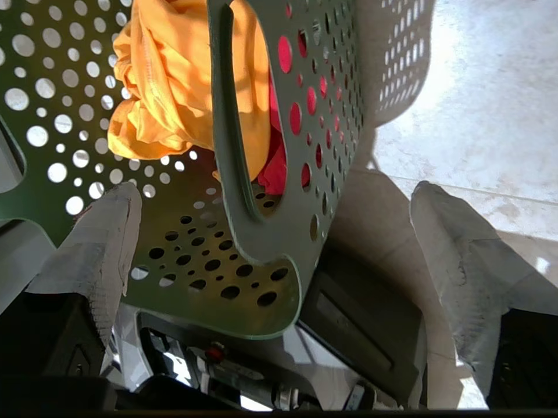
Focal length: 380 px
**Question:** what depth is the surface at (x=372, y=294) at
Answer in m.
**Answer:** 0.542 m.

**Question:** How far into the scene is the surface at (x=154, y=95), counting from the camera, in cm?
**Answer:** 36.7 cm.

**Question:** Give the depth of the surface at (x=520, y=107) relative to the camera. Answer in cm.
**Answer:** 41.3 cm.

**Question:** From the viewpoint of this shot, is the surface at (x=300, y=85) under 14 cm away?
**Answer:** No.

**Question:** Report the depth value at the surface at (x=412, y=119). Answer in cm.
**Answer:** 46.3 cm.

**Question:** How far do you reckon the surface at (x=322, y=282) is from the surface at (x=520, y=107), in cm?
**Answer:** 27.8 cm.

